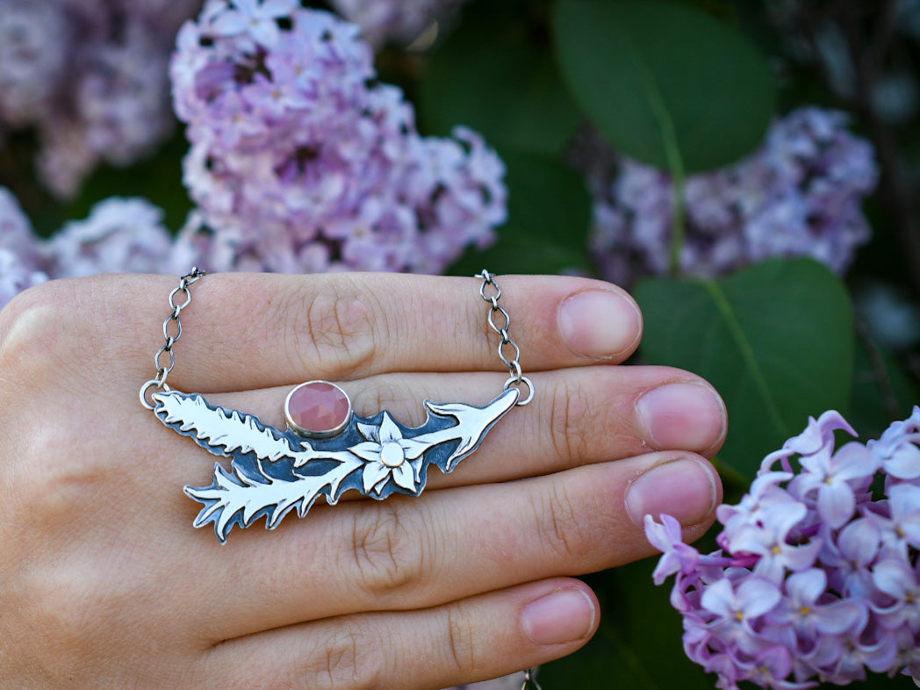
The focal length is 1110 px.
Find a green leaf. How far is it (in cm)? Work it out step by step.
Position in the image: (756, 348)
Endpoints: (636, 289), (849, 391)
Size in the image = √((849 − 636)² + (391 − 289)²) = 236 px
Physical size ≈ 4.0 cm
Depth = focal length × physical size ÷ size in the image = 1110 × 4.0 ÷ 236 = 18.8 cm
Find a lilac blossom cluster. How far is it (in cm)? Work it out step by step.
Position in the image: (738, 204)
Endpoints: (593, 231), (876, 176)
Size in the image = √((876 − 593)² + (231 − 176)²) = 288 px
Physical size ≈ 6.5 cm
Depth = focal length × physical size ÷ size in the image = 1110 × 6.5 ÷ 288 = 25.1 cm
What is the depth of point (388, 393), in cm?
17.4
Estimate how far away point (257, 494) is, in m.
0.163
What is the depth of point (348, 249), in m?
0.206
